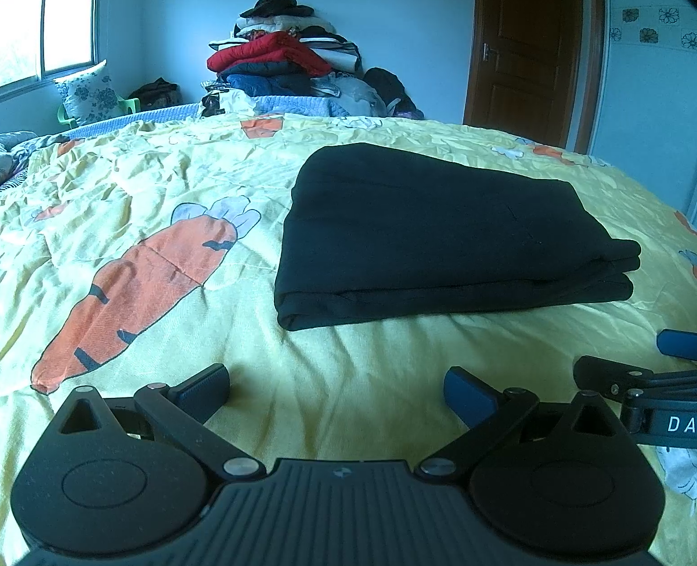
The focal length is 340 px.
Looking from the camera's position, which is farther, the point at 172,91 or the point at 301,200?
the point at 172,91

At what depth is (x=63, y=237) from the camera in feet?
0.77

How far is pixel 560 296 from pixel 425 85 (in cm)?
246.4

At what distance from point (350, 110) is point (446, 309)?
1.88 metres

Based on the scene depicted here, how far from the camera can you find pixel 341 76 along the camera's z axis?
185.6 cm

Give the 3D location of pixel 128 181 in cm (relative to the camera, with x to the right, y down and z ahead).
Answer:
(-27.6, -13.0, 34.2)

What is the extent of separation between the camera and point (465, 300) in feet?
0.58

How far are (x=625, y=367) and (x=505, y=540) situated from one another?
0.456 feet

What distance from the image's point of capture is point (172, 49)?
2.01 meters

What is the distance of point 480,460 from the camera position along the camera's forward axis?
0.06 m

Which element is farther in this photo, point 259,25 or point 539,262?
point 259,25

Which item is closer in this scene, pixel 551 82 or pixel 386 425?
pixel 386 425

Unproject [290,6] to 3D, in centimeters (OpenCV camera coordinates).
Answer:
(-35.6, -175.2, 154.9)

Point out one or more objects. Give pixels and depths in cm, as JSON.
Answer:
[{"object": "brown door", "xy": [525, 66], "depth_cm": 185.2}, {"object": "floral pillow", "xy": [87, 95], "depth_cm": 138.8}, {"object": "yellow carrot-print bedspread", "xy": [134, 201], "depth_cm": 29.9}]

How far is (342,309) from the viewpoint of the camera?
0.562ft

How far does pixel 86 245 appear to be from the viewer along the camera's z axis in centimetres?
23.0

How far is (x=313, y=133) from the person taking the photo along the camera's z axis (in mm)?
524

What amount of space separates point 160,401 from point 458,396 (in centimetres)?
10.9
